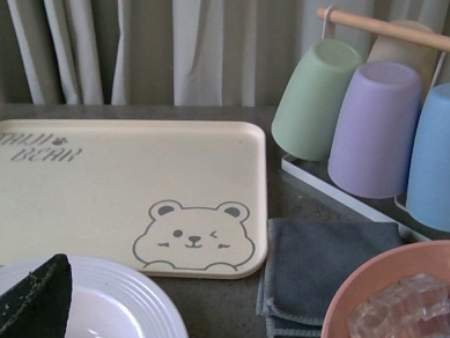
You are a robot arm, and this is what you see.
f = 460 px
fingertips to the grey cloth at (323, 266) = 0.310 m
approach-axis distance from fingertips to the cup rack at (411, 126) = 0.266 m
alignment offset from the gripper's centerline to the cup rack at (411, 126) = right 0.143 m, then down 0.090 m
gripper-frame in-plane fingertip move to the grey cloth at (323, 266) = right 0.075 m, then down 0.202 m
